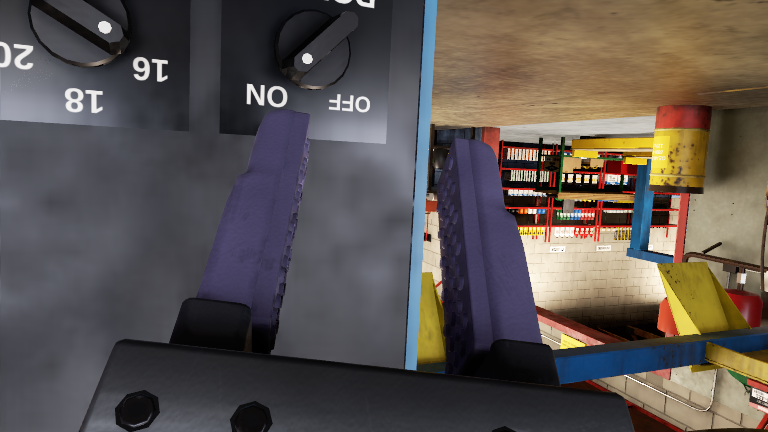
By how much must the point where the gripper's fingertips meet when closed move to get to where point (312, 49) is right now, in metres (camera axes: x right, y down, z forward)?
(-0.034, -0.066, 0.135)

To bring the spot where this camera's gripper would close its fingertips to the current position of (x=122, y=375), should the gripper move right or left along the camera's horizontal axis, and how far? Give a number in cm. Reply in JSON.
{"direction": "left", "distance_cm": 3.0}

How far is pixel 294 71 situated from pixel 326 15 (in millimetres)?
43

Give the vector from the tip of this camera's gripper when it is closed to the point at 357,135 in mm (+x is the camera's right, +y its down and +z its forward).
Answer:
(-14, -31, 182)

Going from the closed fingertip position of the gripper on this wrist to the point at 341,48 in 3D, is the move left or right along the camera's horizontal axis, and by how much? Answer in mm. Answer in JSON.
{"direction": "left", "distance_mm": 22}

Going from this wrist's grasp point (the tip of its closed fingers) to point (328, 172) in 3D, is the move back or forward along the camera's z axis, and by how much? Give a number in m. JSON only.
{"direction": "forward", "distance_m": 0.179}

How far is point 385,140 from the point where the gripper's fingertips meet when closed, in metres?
0.191

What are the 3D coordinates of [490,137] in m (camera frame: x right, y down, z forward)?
(1.364, -1.005, 6.871)

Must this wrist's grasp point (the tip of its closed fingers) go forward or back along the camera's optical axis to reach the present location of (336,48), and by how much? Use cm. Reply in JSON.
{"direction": "forward", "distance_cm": 16.3}

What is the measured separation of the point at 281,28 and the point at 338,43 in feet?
0.114

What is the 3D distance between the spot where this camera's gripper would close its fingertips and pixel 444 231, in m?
0.026

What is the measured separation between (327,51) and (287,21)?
0.107ft

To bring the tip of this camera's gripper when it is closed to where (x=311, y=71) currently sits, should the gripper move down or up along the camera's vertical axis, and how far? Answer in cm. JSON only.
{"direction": "up", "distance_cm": 6.2}

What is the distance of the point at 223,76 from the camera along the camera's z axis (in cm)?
28.0

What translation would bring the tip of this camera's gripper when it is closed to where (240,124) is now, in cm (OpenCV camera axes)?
(-7.5, -3.3, 15.6)

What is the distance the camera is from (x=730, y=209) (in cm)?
388.8

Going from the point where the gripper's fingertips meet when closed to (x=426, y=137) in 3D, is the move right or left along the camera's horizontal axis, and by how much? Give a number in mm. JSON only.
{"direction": "right", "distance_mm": 28}

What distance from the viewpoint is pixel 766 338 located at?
254.3cm

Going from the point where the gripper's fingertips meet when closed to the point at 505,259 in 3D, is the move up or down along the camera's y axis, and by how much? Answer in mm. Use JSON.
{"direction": "down", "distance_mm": 24}

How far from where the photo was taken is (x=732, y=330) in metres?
2.558
